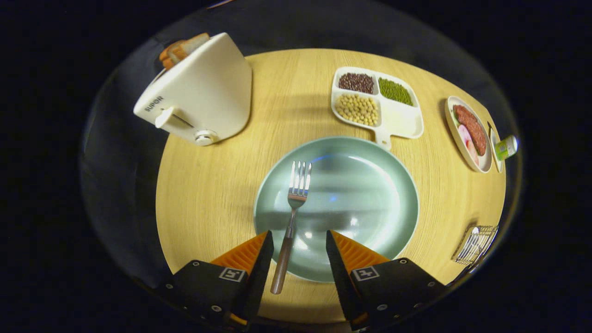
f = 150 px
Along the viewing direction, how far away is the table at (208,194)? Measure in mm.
approx. 225 millimeters
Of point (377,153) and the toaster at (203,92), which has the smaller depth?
the toaster at (203,92)
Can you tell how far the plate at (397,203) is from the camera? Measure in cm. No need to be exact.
approx. 17 centimeters
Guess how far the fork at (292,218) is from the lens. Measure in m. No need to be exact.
approx. 0.18 meters
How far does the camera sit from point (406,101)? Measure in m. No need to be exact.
approx. 0.20 meters
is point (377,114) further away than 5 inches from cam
yes
